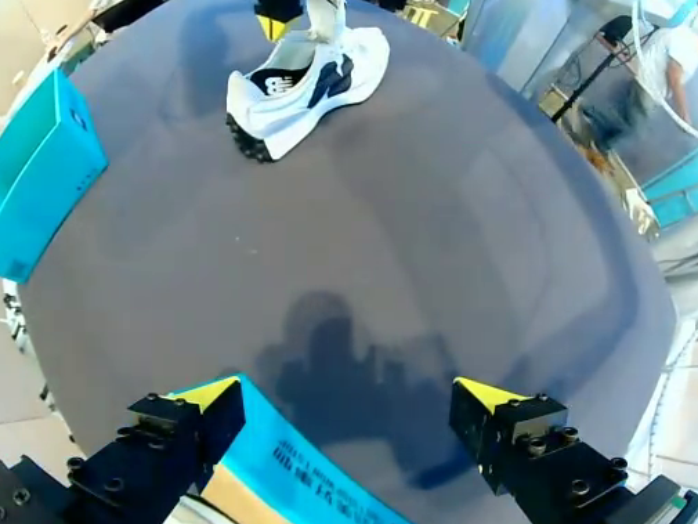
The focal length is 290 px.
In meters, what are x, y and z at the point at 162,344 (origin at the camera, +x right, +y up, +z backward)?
(-0.224, -0.097, -0.289)

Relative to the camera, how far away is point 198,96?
386 mm

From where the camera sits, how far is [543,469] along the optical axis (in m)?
0.045

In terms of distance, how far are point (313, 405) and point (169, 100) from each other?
0.529m

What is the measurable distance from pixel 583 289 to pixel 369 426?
14.11 inches

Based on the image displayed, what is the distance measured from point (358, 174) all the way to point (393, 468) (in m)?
0.351

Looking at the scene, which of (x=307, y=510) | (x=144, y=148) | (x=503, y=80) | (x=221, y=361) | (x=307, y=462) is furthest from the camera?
(x=503, y=80)

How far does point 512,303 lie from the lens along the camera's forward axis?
320 mm

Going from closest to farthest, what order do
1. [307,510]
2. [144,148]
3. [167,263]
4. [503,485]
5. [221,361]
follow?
[503,485] → [307,510] → [221,361] → [167,263] → [144,148]

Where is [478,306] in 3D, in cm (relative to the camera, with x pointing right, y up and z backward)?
(15.3, -5.1, -31.8)

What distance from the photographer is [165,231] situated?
324 mm

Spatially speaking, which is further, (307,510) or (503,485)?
(307,510)

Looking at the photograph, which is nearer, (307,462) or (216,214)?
(307,462)

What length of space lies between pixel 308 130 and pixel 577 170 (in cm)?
45.6

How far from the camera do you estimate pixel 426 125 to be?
0.379 m

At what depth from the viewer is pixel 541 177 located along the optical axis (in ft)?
1.217

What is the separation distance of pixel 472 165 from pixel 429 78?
0.601ft

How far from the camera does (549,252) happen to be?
340 millimetres

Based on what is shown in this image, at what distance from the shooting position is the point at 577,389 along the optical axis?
0.293m

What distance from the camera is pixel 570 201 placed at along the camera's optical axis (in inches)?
14.38

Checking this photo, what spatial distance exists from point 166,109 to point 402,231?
439 millimetres

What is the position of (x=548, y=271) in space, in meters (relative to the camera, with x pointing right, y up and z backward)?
(0.272, -0.011, -0.333)

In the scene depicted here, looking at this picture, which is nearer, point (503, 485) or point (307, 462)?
point (503, 485)
